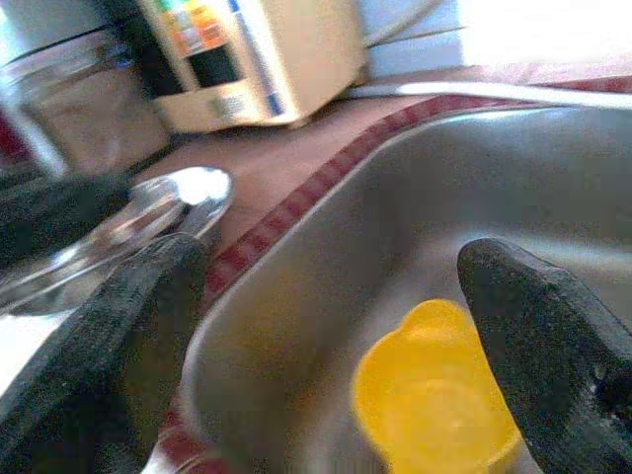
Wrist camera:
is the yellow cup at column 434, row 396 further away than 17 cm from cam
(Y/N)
Y
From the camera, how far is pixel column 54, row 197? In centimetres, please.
About 16.6 cm
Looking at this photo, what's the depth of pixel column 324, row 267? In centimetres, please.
About 30.8 cm
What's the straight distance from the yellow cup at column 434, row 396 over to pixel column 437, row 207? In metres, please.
About 0.170 m
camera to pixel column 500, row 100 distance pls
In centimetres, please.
About 31.4 cm
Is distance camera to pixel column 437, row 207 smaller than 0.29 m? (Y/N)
N
